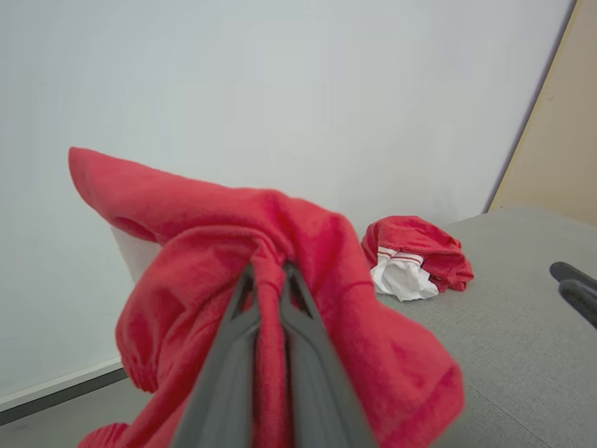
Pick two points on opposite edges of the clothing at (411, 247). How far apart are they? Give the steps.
True size ≈ 19.5 cm
Endpoints: (366, 231), (472, 270)
Apparent size = √((472 - 366)² + (270 - 231)²) = 113 px
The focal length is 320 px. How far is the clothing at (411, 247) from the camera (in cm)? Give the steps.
Distance from the camera = focal length × true size / apparent size = 320 × 19.5 / 113 = 55.2 cm
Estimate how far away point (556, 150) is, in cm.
117.6
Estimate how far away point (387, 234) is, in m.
0.554
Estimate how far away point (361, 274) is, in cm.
9.7
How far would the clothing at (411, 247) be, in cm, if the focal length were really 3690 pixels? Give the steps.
Distance from the camera = focal length × true size / apparent size = 3690 × 19.5 / 113 = 636.8 cm
